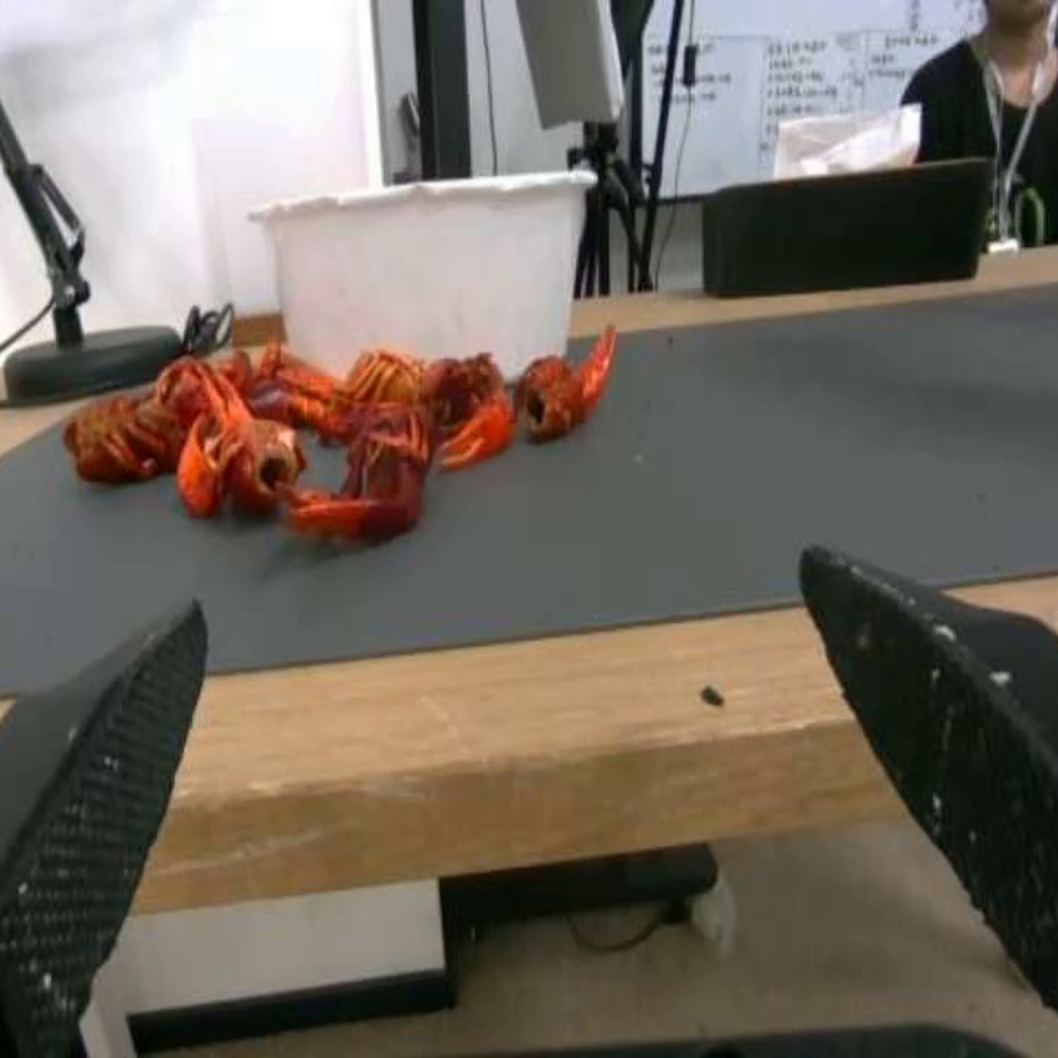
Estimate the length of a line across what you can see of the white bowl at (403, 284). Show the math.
Actual size ≈ 17.7 cm
Opposite edges: (281, 294), (573, 271)
Size in pixels = √((573 − 281)² + (294 − 271)²) = 293 px
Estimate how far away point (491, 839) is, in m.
0.16
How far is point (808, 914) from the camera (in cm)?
114.3
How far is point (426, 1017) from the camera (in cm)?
105.4
